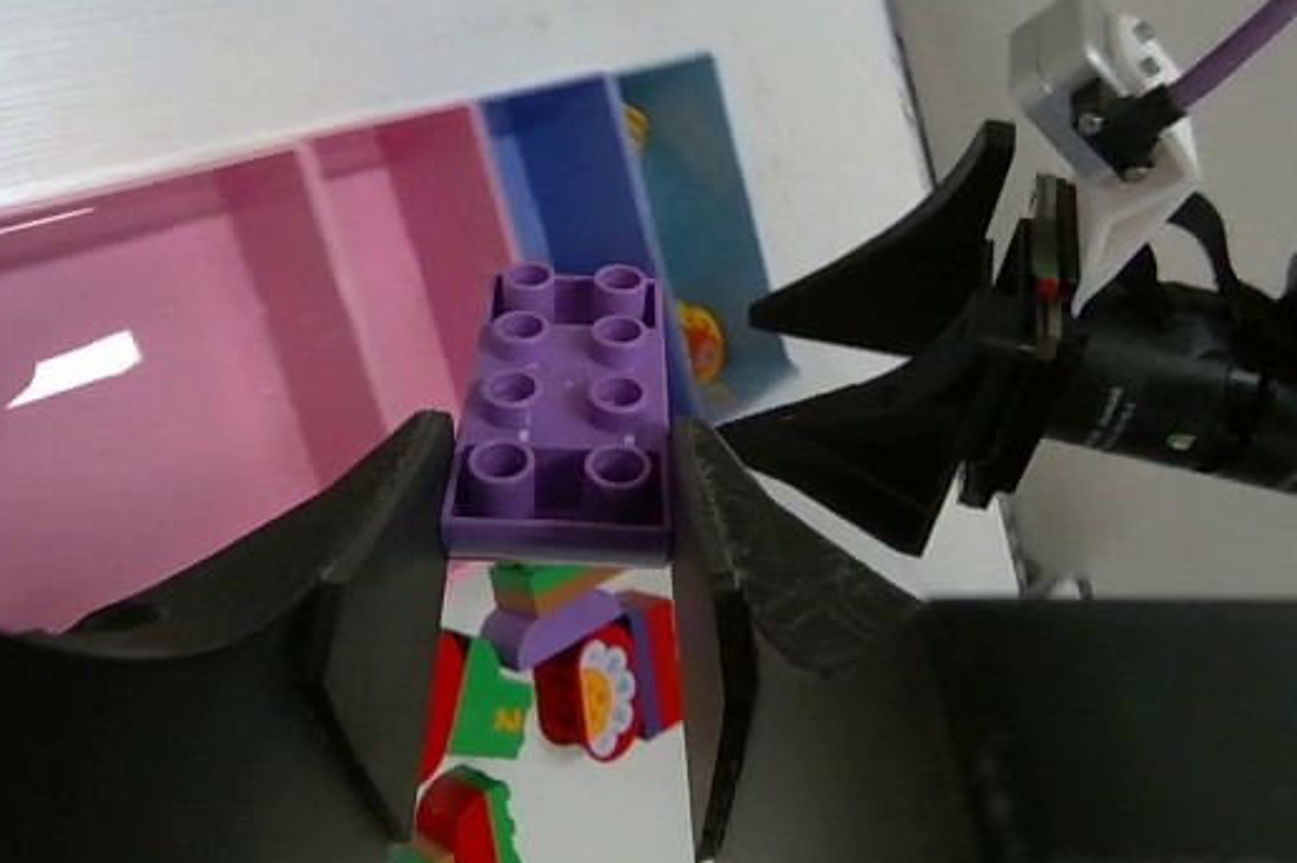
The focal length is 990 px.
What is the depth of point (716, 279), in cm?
51.7
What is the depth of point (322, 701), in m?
0.079
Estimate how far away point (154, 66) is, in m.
0.368
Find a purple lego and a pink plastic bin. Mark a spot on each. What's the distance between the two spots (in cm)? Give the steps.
Purple lego: pixel (560, 467), depth ≈ 14.5 cm
Pink plastic bin: pixel (76, 392), depth ≈ 34.0 cm
Difference in the image plane ≈ 17.5 cm
Depth difference = 34.0 - 14.5 = 19.5 cm
Total distance = √(difference in the image plane² + depth difference²) = √(17.5² + 19.5²) = 26.2 cm
